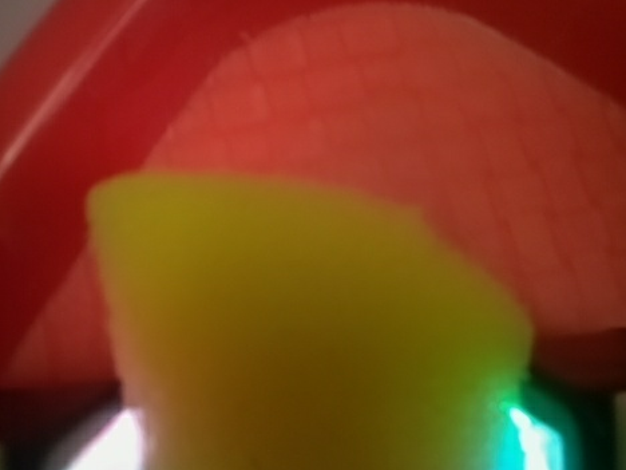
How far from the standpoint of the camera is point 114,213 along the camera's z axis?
6.6 centimetres

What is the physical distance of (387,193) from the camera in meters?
0.073

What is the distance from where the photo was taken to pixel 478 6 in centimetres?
7.9

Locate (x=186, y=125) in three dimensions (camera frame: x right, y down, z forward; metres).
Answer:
(-0.021, -0.019, 0.075)

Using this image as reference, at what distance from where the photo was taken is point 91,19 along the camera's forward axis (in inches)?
2.42

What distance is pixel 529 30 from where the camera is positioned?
0.254 ft

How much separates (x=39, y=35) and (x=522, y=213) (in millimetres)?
79

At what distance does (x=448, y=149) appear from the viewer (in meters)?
0.075

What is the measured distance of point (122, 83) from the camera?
66mm

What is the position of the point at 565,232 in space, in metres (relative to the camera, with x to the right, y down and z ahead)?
(0.042, -0.001, 0.073)

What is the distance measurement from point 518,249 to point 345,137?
34 mm

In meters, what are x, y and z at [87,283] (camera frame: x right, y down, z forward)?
(-0.034, 0.007, 0.066)

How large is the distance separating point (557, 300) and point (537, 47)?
45 millimetres

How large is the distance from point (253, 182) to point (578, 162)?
0.183 feet

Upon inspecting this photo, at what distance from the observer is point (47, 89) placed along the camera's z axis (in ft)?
0.194

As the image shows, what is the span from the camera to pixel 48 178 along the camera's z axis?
62 mm

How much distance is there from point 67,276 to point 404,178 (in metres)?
0.056

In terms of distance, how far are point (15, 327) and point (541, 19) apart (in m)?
0.101
